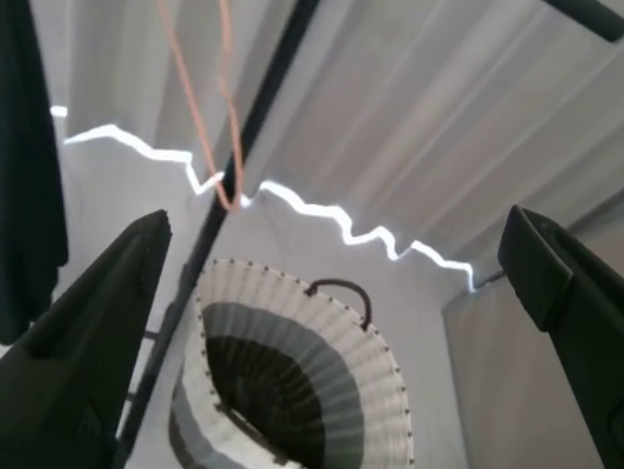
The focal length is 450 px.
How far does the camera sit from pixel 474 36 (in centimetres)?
114.6

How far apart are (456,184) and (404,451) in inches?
39.30

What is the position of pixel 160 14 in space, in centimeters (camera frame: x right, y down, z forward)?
(-39.0, -56.5, 112.3)

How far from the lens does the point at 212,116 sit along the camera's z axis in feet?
4.506

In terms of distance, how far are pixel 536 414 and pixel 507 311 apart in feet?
1.099

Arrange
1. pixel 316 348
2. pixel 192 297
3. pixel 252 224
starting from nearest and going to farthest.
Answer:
1. pixel 192 297
2. pixel 316 348
3. pixel 252 224

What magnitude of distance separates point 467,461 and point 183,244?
114.2 cm

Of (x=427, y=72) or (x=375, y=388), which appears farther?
(x=427, y=72)

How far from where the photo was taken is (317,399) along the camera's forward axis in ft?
3.597

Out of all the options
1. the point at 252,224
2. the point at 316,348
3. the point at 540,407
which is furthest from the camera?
the point at 252,224

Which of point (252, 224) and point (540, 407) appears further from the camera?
point (252, 224)

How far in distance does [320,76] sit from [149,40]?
18.76 inches

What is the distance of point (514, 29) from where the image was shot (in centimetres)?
112.6

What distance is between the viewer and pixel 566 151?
1.407m

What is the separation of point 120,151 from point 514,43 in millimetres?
1221

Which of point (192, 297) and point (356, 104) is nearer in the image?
point (192, 297)

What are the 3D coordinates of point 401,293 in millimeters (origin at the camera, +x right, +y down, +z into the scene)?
(342, 225, 1723)

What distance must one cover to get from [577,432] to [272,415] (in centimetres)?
79.0

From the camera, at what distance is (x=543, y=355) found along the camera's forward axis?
130.9cm

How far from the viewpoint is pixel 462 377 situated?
155.1cm

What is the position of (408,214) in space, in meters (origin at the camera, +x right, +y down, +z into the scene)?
(0.367, -0.077, 1.715)

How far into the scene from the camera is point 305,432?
1087 mm

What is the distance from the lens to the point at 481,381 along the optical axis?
1472 millimetres
